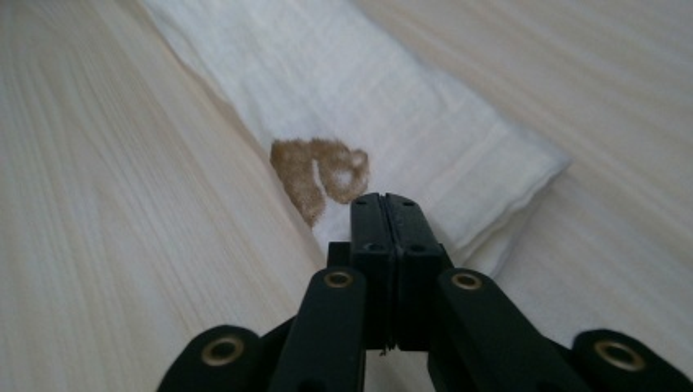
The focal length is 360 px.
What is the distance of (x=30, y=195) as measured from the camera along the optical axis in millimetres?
150

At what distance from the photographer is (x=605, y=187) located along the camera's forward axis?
0.12 metres

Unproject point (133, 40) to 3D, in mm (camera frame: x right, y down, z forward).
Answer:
(-111, -82, 184)

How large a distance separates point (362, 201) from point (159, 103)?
120 millimetres

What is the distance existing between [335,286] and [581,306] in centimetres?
8.5

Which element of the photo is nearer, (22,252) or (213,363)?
(213,363)

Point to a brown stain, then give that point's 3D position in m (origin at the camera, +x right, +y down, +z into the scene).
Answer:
[322, 172], at (-0.008, -0.008, 0.125)

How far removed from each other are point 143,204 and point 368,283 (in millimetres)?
109

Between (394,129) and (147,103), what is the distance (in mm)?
117

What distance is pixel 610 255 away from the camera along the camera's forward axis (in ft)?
0.37

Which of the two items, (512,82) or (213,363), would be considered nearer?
(213,363)

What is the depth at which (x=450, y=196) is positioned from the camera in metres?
0.10

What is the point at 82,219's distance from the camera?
0.464 ft

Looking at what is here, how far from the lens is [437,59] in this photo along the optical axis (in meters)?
0.16

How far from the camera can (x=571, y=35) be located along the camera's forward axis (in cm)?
15.4

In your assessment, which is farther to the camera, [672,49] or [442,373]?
[672,49]

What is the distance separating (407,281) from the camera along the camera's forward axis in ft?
0.24

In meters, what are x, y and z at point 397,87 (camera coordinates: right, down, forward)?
(0.021, -0.044, 0.144)
